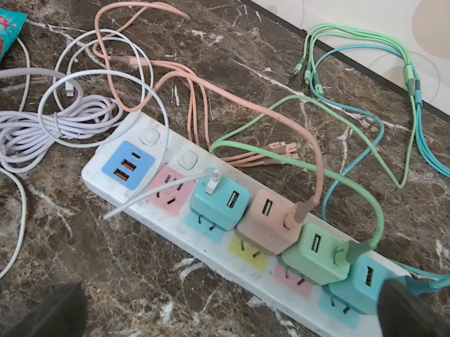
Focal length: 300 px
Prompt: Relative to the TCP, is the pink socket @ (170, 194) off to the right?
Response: No.

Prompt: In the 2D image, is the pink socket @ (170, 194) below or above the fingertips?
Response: Above.

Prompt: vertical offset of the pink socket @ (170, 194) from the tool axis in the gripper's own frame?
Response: 7.5 cm down.

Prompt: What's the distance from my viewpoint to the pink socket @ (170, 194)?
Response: 25.7 cm.

